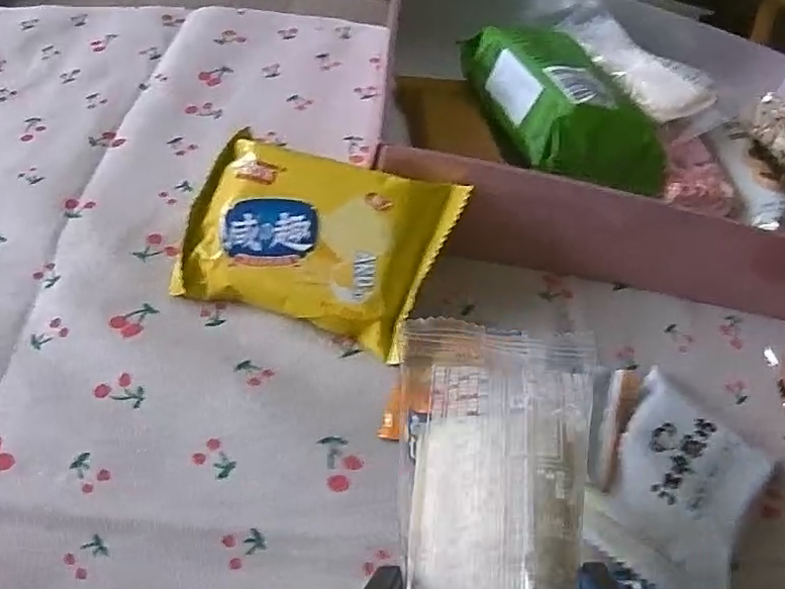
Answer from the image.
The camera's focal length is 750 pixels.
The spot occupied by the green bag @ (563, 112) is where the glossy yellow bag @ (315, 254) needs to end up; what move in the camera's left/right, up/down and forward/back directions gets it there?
8.6 centimeters to the right / 6.8 centimeters up / 4.8 centimeters forward

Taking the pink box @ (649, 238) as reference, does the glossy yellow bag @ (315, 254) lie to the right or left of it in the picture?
left

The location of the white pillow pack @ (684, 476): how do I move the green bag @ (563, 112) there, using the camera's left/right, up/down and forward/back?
3.2 centimeters to the right / 14.0 centimeters down / 5.2 centimeters back

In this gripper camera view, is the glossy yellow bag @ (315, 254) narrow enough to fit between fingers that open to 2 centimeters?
no

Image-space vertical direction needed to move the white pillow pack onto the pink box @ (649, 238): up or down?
up

